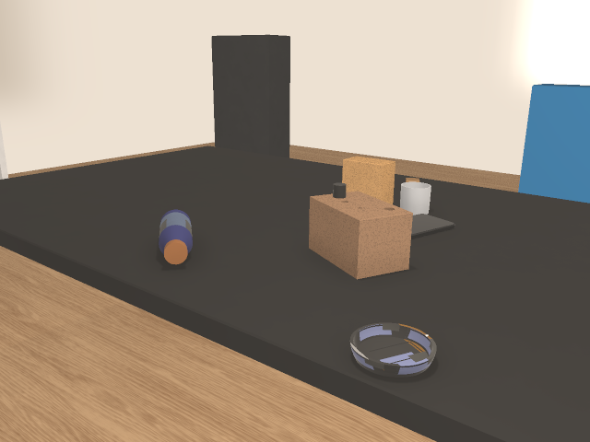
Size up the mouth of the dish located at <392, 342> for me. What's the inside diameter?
Approx. 7.3 cm

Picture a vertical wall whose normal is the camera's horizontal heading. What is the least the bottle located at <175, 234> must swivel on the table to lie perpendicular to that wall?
Approx. 12 degrees

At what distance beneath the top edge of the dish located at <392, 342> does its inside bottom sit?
Approx. 1.2 cm

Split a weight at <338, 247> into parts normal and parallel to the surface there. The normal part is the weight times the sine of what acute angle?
Approx. 0 degrees

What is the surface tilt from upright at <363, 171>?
Approx. 0 degrees

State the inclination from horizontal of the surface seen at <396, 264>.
Approx. 90 degrees

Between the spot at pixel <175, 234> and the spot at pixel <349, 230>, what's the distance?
Approx. 23.1 cm

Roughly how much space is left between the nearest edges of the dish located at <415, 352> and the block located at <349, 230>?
Approx. 14.4 cm

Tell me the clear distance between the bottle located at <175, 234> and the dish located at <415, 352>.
Approx. 27.4 cm

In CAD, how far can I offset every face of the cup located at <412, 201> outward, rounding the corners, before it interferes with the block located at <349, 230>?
Approx. 18.0 cm

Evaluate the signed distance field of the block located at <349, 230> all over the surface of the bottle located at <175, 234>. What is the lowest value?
Approx. 16.7 cm

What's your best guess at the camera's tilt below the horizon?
Approx. 17 degrees

